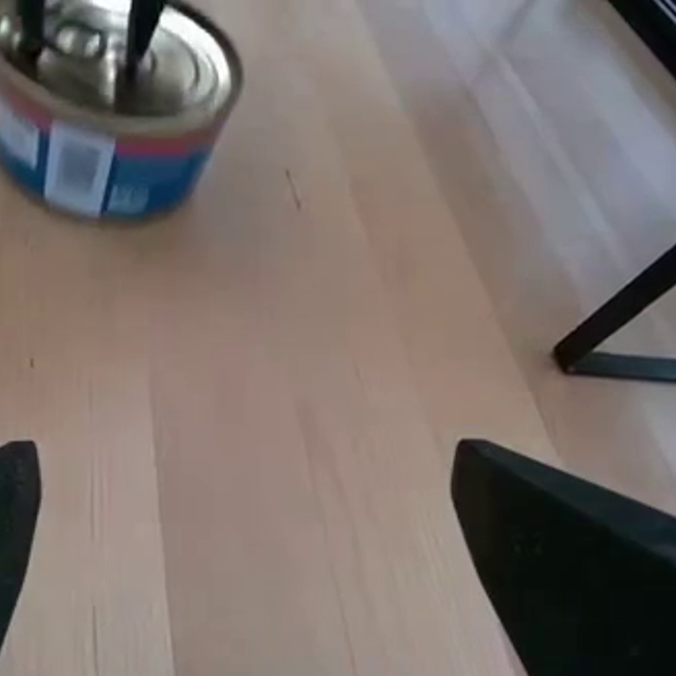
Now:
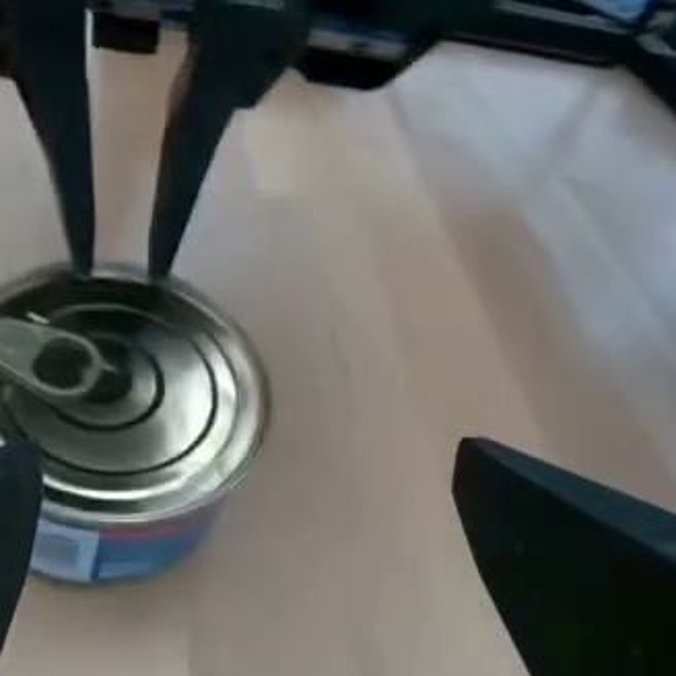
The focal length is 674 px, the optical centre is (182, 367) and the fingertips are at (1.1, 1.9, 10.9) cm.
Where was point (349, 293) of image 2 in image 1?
[306, 142]
